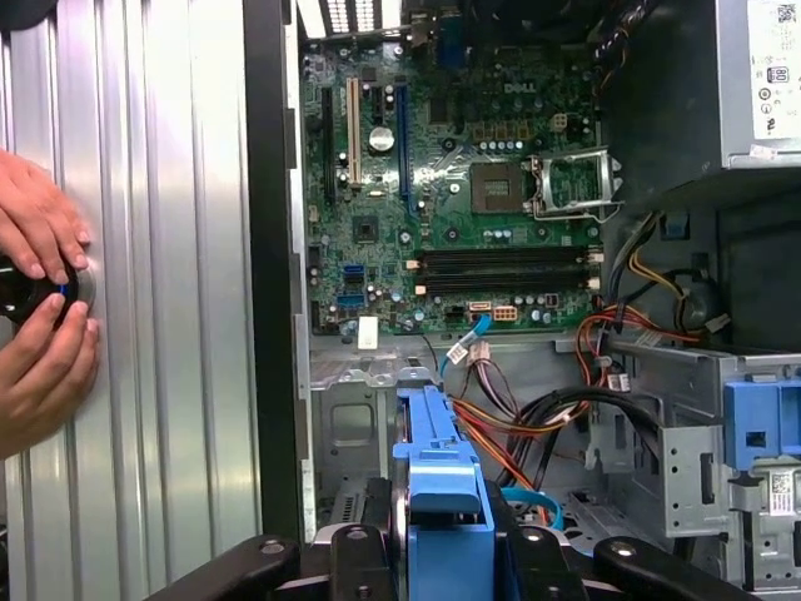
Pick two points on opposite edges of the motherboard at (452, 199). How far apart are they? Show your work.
Real size ≈ 23.1 cm
Endpoints: (450, 52), (454, 331)
Size in the image = √((454 − 450)² + (331 − 52)²) = 279 px
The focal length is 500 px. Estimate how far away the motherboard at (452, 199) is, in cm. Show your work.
Depth = focal length × real size ÷ size in the image = 500 × 23.1 ÷ 279 = 41.4 cm
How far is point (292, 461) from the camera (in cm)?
25.4
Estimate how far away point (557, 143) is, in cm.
41.4
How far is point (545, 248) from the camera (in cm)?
40.9
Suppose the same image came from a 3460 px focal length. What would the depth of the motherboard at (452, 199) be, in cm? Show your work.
Depth = focal length × real size ÷ size in the image = 3460 × 23.1 ÷ 279 = 286.5 cm
